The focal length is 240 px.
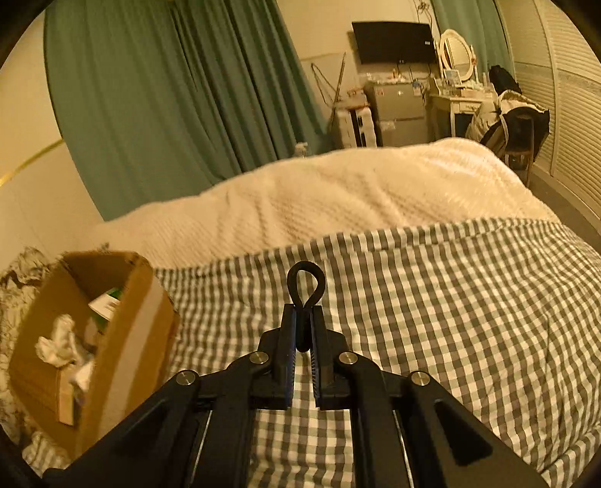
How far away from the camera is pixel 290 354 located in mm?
83

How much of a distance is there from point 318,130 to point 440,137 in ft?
3.64

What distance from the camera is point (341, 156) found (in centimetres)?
46.3

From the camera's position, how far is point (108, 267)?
260 mm

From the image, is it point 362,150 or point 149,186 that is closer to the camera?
point 362,150

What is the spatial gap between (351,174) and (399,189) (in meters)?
0.09

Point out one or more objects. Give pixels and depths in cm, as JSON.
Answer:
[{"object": "cardboard box", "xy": [122, 331], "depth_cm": 18.8}]

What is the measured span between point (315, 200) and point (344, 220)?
6.9 centimetres

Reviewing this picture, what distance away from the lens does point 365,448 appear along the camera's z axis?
0.04 meters

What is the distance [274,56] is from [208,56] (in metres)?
0.65

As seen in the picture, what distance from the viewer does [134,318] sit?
212 mm

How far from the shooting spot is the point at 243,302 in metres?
0.33

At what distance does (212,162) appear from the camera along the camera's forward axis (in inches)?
74.38

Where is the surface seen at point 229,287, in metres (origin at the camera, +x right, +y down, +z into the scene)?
(-0.107, 0.065, 0.344)

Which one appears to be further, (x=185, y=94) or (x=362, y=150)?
(x=185, y=94)

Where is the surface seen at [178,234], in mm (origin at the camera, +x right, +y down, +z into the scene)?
(-264, -22, 462)

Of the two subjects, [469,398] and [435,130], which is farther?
[435,130]

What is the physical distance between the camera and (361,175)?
0.39 meters
